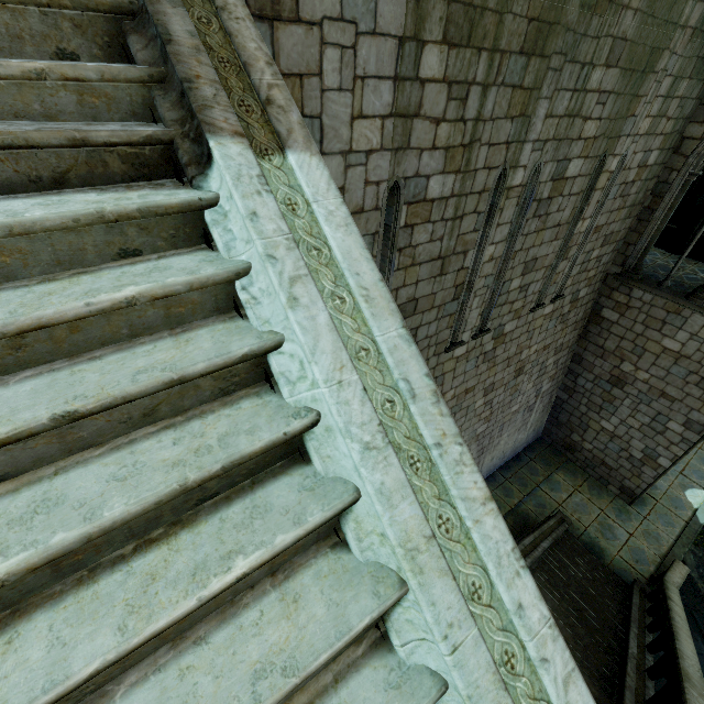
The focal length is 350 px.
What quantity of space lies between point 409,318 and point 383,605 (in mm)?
5209

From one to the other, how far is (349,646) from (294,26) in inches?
169

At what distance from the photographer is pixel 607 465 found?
1298cm

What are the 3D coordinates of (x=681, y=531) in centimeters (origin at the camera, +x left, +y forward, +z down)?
(-1134, 1212, 619)

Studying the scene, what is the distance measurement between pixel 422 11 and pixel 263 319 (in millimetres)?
3923

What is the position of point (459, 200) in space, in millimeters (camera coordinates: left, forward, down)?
(-1623, 5328, -2289)

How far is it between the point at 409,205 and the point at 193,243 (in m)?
3.74

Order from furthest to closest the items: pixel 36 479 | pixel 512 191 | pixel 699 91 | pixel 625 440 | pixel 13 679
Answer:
pixel 625 440 → pixel 699 91 → pixel 512 191 → pixel 36 479 → pixel 13 679

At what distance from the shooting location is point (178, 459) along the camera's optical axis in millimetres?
1339

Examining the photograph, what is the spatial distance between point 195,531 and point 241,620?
1.21 feet

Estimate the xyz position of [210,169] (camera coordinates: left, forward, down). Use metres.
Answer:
(0.69, 1.71, -0.89)

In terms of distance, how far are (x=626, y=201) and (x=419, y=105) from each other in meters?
7.86

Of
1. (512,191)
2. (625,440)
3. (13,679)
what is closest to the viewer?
(13,679)

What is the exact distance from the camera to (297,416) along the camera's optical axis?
5.02ft

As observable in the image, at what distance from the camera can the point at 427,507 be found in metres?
1.52

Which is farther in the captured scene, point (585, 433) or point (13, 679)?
point (585, 433)

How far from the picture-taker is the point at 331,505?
1444mm

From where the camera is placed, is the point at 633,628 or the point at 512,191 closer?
the point at 512,191

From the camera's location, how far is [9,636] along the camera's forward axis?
1075 mm

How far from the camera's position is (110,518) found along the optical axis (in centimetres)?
116

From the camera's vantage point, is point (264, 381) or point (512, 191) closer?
point (264, 381)

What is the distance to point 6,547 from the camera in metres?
1.07

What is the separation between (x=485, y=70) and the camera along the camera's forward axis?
432cm
